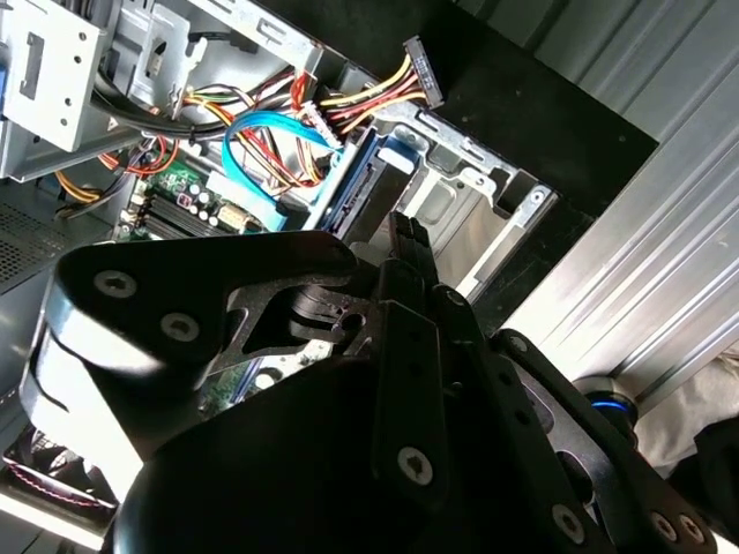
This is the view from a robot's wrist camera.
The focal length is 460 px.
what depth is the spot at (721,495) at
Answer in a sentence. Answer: The camera is separated from the spot at (721,495) by 0.622 metres.
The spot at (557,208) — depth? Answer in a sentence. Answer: The camera is separated from the spot at (557,208) by 0.188 metres.
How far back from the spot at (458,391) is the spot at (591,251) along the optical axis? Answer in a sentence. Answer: The depth of the spot at (591,251) exceeds that of the spot at (458,391) by 0.277 metres.
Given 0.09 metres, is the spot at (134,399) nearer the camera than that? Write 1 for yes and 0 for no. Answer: 1
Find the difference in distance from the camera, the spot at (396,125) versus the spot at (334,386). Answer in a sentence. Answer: The range offset of the spot at (396,125) beyond the spot at (334,386) is 0.112 metres.
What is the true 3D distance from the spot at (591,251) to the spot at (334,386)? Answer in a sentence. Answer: Between the spot at (591,251) and the spot at (334,386), the distance is 0.354 metres.
